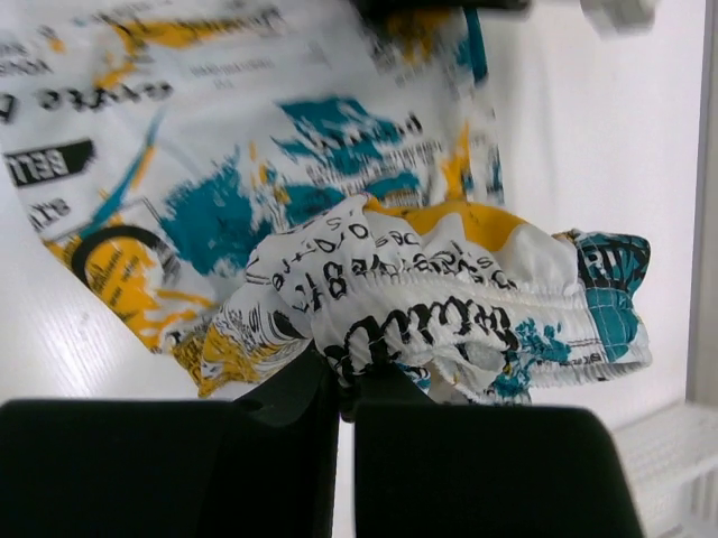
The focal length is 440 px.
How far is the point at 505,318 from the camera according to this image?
4.68 inches

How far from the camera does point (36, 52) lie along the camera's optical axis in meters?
0.255

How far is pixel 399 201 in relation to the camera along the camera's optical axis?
35.3 centimetres

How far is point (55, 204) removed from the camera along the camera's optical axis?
28.3 cm

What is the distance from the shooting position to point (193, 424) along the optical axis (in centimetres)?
3.3

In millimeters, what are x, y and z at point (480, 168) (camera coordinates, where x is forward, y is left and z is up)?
(368, -91, 83)

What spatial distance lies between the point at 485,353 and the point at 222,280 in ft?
0.832

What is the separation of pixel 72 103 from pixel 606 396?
0.570m

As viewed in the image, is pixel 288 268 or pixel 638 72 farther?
pixel 638 72

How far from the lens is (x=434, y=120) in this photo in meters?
0.342

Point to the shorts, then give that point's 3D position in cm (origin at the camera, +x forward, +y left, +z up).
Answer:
(448, 293), at (11.3, -1.9, -0.7)

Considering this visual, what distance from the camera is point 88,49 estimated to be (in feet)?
0.858

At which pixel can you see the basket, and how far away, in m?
(673, 460), 0.422 m

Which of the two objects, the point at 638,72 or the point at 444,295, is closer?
the point at 444,295

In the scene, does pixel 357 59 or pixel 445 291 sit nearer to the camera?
pixel 445 291

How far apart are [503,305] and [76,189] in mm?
288

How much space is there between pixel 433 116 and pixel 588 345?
0.250 metres

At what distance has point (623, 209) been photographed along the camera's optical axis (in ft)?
1.414

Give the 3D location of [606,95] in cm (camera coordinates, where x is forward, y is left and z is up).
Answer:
(38.3, -20.5, 15.1)
